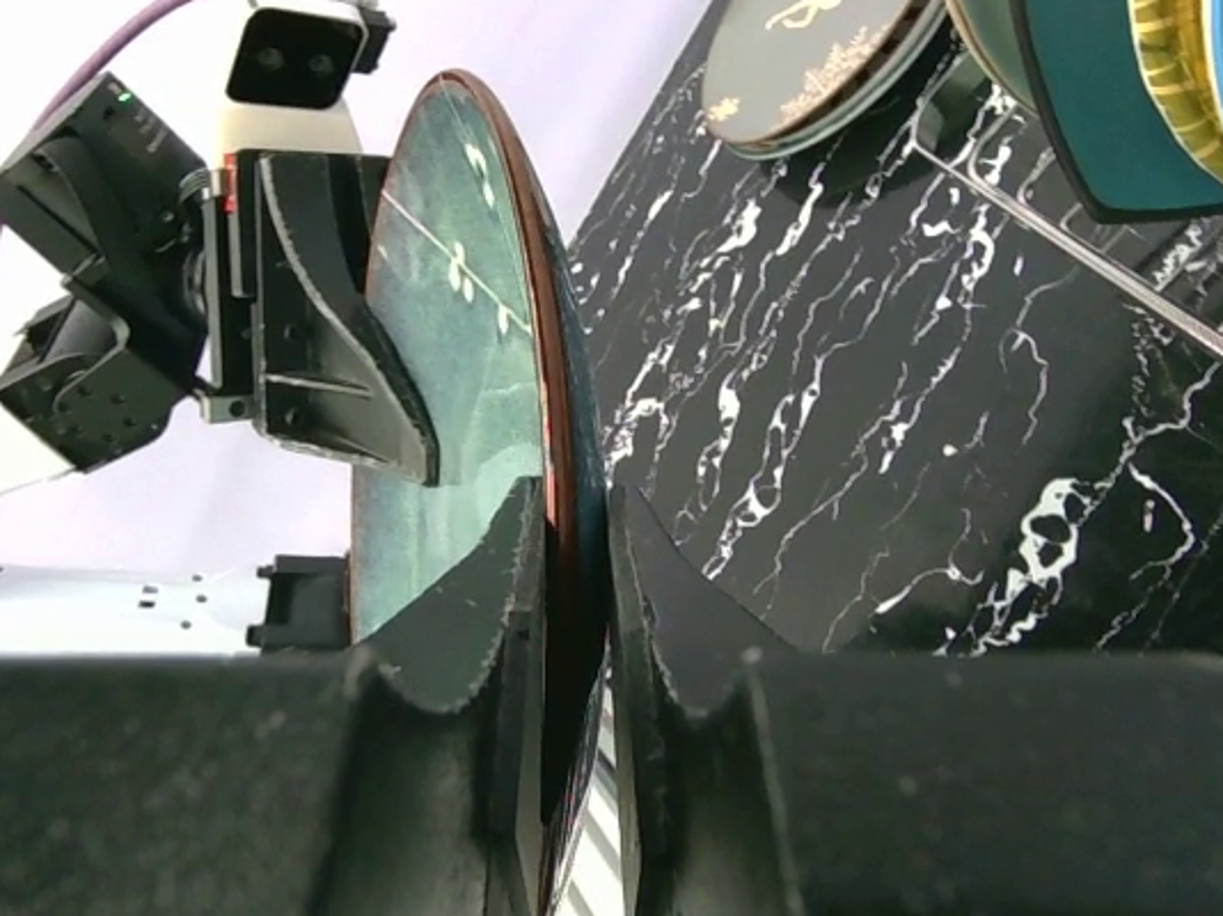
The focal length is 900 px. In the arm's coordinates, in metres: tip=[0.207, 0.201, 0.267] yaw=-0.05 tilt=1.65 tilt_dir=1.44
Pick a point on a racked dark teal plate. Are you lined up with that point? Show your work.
Racked dark teal plate: pixel (1061, 19)
Spot straight below the gripper: (1218, 855)
Offset right in the image ~ 0.105 m, after correcting for the viewing angle (in raw pixels, the point is left of the landing spot)
Offset up in the image ~ 0.187 m
Image right, in the arm's axes = (cos(yaw), sin(yaw)) = (cos(-0.05), sin(-0.05)) = (0.999, -0.050)
Image up, in the arm's axes = (-sin(yaw), cos(yaw)) = (0.050, 0.999)
Move = offset right * image right + offset up * image up = 0.105 * (0.999, -0.050) + 0.187 * (0.050, 0.999) = (0.114, 0.182) m
New position = tip + move = (0.207, 0.201) + (0.114, 0.182) = (0.321, 0.383) m
Length of the move = sqrt(0.114**2 + 0.182**2) = 0.215 m
Lined up (within 0.02 m)? 0.215 >= 0.02, so no
